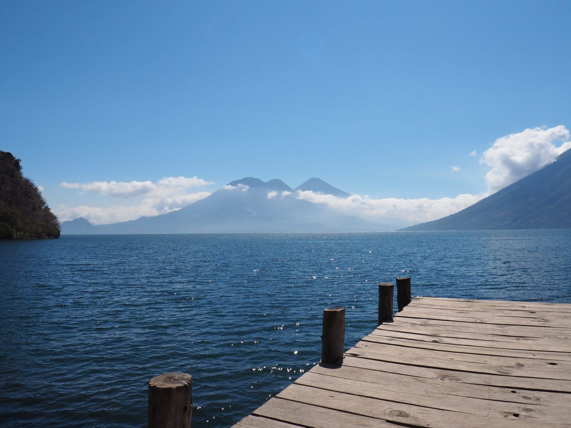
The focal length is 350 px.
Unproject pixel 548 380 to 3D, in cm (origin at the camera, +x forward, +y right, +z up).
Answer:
(433, 330, -209)

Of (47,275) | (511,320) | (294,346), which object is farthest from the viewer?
(47,275)

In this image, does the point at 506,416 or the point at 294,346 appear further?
the point at 294,346

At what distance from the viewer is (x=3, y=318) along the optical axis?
16797 mm

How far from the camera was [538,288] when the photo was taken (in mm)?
24797

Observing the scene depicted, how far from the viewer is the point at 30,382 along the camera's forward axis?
994 centimetres

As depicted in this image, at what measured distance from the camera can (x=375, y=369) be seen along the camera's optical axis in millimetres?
4703

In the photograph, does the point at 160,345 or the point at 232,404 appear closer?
the point at 232,404

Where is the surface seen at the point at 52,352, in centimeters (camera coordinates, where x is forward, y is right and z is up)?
(1227, -830, -493)

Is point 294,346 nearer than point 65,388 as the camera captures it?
No

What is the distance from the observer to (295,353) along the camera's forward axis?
38.9 ft

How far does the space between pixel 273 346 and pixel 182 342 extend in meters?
3.45

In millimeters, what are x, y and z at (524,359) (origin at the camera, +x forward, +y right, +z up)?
(5062, 3505, -2139)

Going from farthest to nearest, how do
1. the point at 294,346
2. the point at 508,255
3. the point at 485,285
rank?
the point at 508,255 → the point at 485,285 → the point at 294,346

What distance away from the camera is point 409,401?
12.4 ft

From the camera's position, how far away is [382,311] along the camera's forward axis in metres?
7.54

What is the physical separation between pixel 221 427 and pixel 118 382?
3882 mm

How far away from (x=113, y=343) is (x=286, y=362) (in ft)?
22.4

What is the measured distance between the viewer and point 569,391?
158 inches

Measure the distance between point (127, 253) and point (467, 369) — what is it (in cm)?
7018

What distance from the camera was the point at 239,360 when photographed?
11.2m

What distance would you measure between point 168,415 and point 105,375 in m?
9.02

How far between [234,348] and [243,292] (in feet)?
37.8
